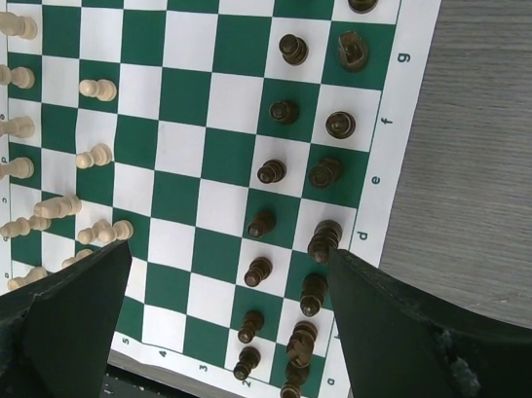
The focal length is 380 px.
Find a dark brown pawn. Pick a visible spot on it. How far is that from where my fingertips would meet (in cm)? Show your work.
Where the fingertips would meet: at (226, 255), depth ≈ 14.9 cm
Dark brown pawn: at (252, 321), depth ≈ 27.6 cm
Ahead = object depth − fingertip depth = 27.6 − 14.9 = 12.7 cm
Right of the fingertips ≈ 1.7 cm
Down from the fingertips ≈ 6.3 cm
Distance = √(ahead² + right² + down²) = √(12.7² + 1.7² + 6.3²) = 14.3 cm
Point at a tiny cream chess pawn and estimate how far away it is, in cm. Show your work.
Position in the image: (102, 89)
Edges: (79, 90), (116, 90)
Span in pixels = 116 − 79 = 37 px
Actual span ≈ 2.7 cm
Depth = focal length × actual span ÷ span in pixels = 380 × 2.7 ÷ 37 = 27.7 cm
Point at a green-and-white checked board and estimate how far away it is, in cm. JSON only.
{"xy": [185, 45], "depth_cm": 26.1}
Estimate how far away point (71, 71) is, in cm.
29.5
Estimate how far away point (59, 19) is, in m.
0.290
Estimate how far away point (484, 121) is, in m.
0.214
